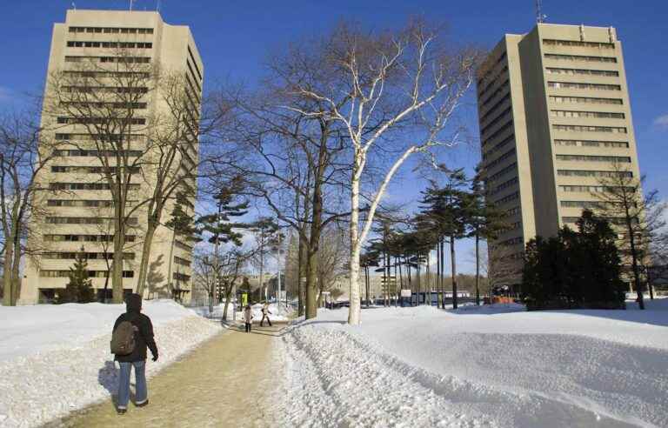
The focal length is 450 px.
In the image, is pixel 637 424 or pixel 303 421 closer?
pixel 637 424

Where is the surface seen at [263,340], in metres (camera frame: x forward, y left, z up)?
(18.11, 2.81, -5.08)

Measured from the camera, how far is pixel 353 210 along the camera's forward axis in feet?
48.4

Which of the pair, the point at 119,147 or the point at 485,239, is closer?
the point at 119,147

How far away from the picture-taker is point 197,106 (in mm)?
25453

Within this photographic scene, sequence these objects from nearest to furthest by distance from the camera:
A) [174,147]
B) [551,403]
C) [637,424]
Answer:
[637,424] → [551,403] → [174,147]

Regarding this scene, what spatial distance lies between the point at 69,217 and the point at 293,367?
7369 centimetres

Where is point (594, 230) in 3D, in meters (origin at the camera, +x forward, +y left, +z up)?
(24.11, -13.92, -0.91)

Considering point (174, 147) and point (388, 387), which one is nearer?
point (388, 387)

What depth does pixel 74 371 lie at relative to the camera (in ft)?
28.0

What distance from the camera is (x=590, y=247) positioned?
22.5m

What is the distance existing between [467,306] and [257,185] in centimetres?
3336

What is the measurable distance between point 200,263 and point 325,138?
41896 mm

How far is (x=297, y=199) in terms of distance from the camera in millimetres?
20875

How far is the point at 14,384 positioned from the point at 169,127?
17.3m

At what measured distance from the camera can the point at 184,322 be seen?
20.1 m

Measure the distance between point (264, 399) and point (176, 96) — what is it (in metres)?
17.6

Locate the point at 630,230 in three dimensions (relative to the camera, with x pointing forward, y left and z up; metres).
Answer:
(31.02, -20.36, -1.17)

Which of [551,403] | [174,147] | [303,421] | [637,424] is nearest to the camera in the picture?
[637,424]

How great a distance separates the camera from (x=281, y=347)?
49.5 feet

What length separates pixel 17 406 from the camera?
20.4 feet

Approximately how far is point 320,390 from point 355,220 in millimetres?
7690

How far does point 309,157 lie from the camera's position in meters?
19.9
